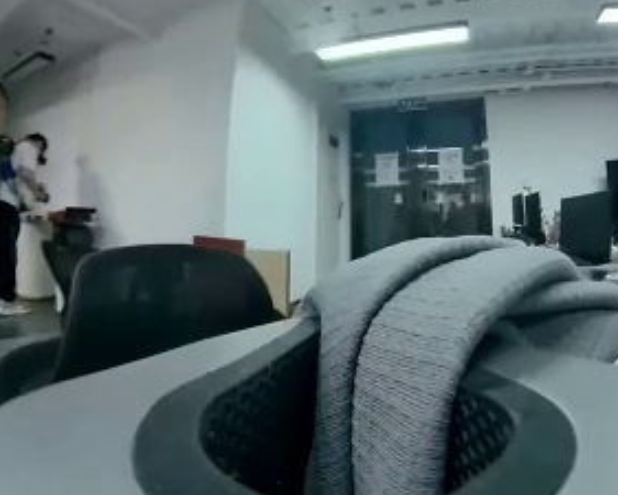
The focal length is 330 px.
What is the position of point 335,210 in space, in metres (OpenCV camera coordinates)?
(0.331, -0.466, 4.218)

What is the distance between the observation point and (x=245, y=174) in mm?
2407

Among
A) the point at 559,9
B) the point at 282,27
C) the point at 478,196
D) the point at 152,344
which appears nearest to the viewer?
the point at 152,344

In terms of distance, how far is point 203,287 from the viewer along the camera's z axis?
0.53 meters

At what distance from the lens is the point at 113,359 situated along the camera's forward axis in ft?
1.30

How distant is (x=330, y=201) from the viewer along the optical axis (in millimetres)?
4037

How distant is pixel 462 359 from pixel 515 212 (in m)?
3.66

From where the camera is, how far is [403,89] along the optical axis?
12.048 feet

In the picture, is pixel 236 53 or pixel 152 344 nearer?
pixel 152 344

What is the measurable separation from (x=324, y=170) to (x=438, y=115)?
174.3 centimetres

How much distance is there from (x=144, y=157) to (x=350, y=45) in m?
1.91

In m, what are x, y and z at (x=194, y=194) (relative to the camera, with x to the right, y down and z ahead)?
(-0.829, -0.356, 2.354)

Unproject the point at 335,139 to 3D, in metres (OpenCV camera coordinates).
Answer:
(0.322, -1.343, 4.010)

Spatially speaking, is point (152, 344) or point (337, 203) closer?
point (152, 344)

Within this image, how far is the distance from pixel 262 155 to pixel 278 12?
4.235 ft

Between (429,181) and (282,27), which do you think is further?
(429,181)

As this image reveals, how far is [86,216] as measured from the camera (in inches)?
105.83

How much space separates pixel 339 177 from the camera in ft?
14.05

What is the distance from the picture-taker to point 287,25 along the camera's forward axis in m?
2.59

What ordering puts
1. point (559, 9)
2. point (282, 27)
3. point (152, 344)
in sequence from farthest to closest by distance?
1. point (282, 27)
2. point (559, 9)
3. point (152, 344)

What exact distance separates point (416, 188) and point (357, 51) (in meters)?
2.35

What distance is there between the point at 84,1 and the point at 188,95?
3.732 ft

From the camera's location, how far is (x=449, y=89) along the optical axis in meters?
3.45
